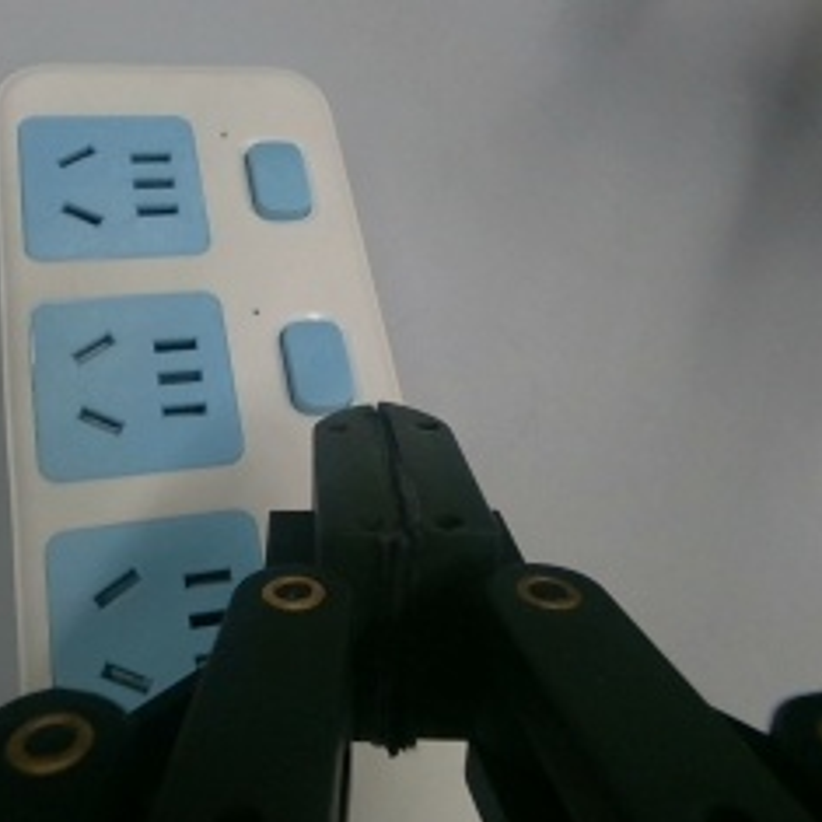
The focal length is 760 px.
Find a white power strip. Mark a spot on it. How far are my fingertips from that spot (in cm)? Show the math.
Where the fingertips would meet: at (369, 470), depth ≈ 11.4 cm
White power strip: at (92, 316), depth ≈ 13.7 cm
Ahead = object depth - fingertip depth = 13.7 - 11.4 = 2.3 cm
Right of the fingertips ≈ -4.8 cm
Down from the fingertips ≈ -2.6 cm
Total distance = √(ahead² + right² + down²) = √(2.3² + (-4.8)² + (-2.6)²) = 5.9 cm
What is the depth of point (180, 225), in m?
0.148
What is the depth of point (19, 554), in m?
0.122
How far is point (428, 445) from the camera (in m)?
0.089
